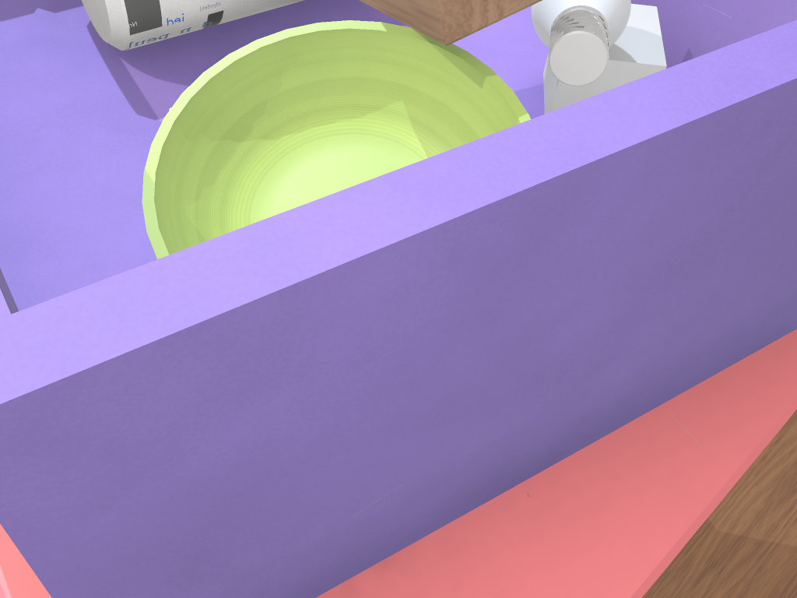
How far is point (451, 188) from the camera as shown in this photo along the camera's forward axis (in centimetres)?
12.3

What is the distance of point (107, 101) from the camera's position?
0.30 m

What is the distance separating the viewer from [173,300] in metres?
0.11

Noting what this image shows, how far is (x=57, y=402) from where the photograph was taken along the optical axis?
102 millimetres

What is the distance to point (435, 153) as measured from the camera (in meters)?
0.25

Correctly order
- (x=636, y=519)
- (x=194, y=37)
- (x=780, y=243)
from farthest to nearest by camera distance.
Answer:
(x=194, y=37) → (x=636, y=519) → (x=780, y=243)

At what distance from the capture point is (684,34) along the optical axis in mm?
314

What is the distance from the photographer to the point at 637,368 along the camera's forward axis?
0.692 feet

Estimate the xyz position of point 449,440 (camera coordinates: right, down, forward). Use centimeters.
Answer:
(1.0, 2.8, 17.9)

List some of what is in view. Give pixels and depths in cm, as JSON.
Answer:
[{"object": "bulb", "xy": [580, 35], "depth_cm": 24.1}]

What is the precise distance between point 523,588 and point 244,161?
0.440 ft

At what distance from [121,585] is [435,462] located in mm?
67

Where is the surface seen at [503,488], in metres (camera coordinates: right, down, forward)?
(0.027, 0.048, 0.224)

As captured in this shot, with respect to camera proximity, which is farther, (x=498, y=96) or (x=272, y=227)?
(x=498, y=96)

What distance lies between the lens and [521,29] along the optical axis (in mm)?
342

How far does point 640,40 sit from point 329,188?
0.12m

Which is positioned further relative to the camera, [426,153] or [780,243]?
[426,153]

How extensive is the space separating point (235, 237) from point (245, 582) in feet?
0.29
